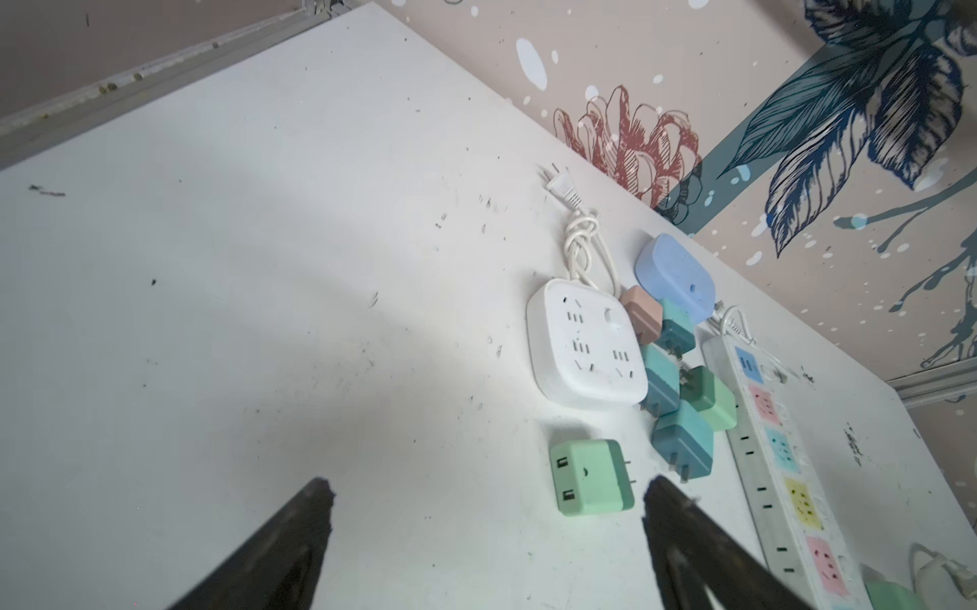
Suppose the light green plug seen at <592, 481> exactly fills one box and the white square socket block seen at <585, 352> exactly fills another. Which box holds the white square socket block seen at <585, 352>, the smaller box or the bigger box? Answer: The bigger box.
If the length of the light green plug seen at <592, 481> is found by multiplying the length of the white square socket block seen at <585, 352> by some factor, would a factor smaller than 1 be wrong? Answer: No.
